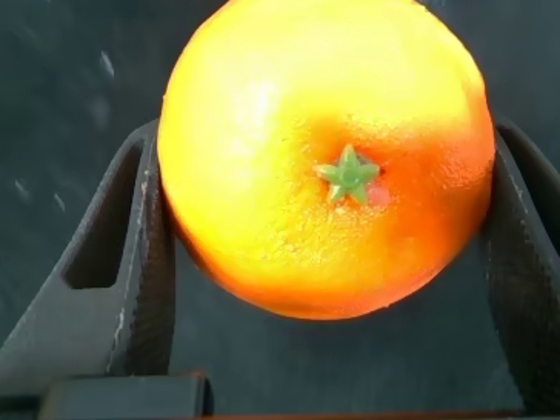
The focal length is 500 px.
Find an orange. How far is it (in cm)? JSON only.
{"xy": [325, 142], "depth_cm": 8.2}
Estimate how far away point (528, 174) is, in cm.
10.0
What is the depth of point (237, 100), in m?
0.084
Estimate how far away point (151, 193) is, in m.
0.096
